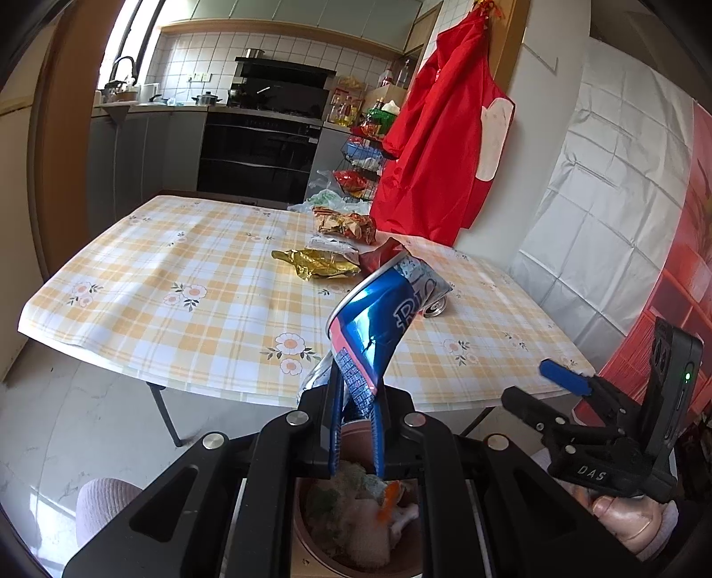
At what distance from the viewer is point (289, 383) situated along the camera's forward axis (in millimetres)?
293

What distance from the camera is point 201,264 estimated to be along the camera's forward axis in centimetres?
42.5

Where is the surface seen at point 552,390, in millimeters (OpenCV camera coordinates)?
(387, 185, 410)

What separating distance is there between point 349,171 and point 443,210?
102.2 cm

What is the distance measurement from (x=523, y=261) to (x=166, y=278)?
1.129 meters

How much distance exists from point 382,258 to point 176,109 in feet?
6.843

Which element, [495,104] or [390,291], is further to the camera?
[495,104]

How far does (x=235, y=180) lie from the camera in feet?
6.139

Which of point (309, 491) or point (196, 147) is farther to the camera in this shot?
point (196, 147)

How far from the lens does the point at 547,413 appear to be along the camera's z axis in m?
0.132

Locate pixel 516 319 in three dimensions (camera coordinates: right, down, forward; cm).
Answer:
(41.2, 6.2, 60.5)

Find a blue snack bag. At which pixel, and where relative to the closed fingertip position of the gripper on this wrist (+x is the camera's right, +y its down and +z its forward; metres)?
(382, 319), offset (0.010, -0.026, -0.036)

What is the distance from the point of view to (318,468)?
0.064 meters

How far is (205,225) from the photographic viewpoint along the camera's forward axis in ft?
1.801

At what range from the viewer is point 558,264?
2.672ft

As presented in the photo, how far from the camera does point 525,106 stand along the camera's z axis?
0.604 metres

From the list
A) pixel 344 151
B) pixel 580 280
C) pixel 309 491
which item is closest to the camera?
pixel 309 491

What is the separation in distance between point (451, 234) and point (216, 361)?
0.784m
